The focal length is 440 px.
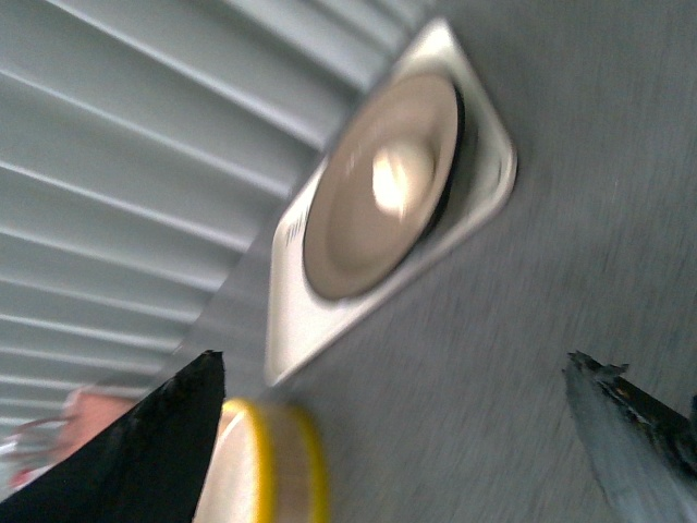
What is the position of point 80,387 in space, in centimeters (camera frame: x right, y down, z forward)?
(-73.8, 33.1, 117.8)

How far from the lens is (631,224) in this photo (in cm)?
22.2

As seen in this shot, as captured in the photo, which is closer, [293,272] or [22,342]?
[293,272]

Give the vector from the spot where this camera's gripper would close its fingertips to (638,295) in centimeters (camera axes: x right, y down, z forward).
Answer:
(13.3, -0.8, 10.8)

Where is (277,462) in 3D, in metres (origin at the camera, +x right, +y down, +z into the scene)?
(-0.061, 0.166, 0.365)

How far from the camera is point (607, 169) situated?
24.3 centimetres

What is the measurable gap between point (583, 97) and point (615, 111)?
1.12 inches

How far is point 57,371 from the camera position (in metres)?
1.093

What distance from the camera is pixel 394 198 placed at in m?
0.343

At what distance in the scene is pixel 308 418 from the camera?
43.2 cm

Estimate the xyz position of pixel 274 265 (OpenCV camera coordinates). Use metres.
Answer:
(-0.105, -0.002, 0.616)

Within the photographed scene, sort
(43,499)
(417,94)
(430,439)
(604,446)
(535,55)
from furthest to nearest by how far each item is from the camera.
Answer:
1. (417,94)
2. (535,55)
3. (430,439)
4. (604,446)
5. (43,499)

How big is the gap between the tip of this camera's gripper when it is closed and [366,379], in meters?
0.285

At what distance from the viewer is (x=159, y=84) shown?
0.580 m

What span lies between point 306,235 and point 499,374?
25.1 cm

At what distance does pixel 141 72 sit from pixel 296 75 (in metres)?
0.204

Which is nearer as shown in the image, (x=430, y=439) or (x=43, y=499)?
(x=43, y=499)

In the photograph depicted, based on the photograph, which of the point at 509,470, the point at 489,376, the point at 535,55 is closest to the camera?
the point at 509,470

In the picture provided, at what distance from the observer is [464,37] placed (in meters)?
0.405

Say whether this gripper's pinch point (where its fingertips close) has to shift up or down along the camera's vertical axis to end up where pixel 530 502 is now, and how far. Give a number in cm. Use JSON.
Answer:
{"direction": "down", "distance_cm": 10.0}

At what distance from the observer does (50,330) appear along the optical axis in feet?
3.125

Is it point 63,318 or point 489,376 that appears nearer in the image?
point 489,376

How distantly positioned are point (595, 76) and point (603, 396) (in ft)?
0.838

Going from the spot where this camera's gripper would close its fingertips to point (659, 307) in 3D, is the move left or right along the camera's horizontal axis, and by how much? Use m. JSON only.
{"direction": "right", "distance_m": 0.136}

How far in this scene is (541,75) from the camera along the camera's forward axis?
1.008 ft

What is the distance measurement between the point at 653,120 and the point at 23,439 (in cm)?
125.7

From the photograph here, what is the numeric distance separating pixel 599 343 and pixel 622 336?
1.2 centimetres
